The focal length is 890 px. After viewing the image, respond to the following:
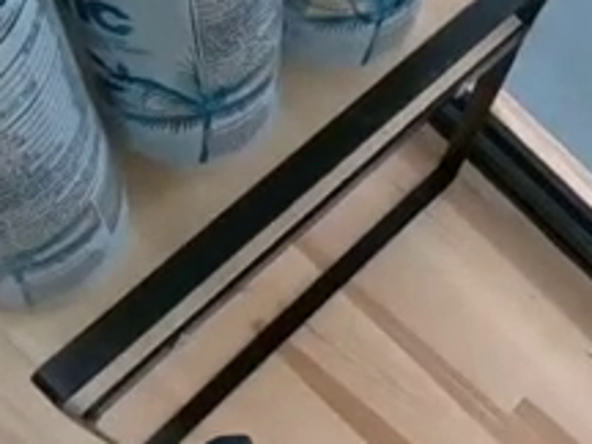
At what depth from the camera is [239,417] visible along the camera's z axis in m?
0.411

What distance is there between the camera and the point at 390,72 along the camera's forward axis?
10.70 inches

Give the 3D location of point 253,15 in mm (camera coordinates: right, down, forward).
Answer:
(-9, -49, 227)

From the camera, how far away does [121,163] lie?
0.288m

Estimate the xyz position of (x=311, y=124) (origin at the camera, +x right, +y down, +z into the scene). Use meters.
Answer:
(0.006, -0.031, 0.293)

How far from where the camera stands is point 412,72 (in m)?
0.272

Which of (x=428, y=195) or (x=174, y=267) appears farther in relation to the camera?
(x=428, y=195)

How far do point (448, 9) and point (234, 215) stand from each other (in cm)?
11.3

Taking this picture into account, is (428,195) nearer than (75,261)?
No

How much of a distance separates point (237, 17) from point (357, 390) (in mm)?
235

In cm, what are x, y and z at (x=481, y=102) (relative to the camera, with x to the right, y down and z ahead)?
(8.1, -5.2, 38.5)

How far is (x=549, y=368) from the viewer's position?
42.0cm

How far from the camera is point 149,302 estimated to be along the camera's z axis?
0.245 m

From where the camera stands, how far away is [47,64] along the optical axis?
0.187 metres

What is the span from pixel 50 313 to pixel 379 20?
0.424ft

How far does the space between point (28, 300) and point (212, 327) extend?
16.7 centimetres

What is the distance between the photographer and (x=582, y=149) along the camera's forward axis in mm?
1422

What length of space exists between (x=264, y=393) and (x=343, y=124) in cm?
18.6

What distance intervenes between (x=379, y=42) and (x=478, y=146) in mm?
170

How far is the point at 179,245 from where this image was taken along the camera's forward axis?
10.93 inches
